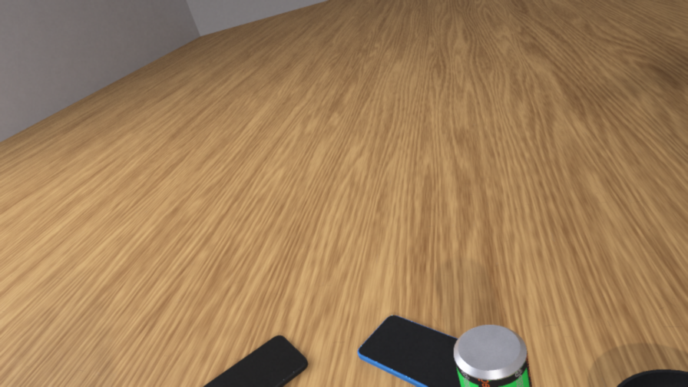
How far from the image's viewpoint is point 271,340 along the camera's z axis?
631 mm

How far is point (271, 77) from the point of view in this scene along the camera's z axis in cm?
211.3

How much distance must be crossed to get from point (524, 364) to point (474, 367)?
3.5 centimetres

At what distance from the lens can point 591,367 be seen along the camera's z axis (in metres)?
0.481

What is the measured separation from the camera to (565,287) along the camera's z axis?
1.910 feet

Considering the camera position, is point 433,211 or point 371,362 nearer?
point 371,362

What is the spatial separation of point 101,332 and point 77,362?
0.190ft

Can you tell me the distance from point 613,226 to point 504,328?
14.51 inches

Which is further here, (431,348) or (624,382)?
(431,348)

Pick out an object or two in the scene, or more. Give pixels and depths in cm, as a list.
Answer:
- phone [412,353]: 54.7 cm

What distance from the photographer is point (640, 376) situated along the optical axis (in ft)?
1.363

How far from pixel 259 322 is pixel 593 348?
16.26 inches

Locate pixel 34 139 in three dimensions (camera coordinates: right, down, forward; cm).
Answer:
(-150.3, -26.3, 238.8)

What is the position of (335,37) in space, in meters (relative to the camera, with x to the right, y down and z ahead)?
(-0.042, -0.816, 2.570)

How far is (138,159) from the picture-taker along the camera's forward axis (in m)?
1.572

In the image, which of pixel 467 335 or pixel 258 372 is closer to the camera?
pixel 467 335

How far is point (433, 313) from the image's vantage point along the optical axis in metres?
0.604

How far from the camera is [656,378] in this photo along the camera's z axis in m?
0.416
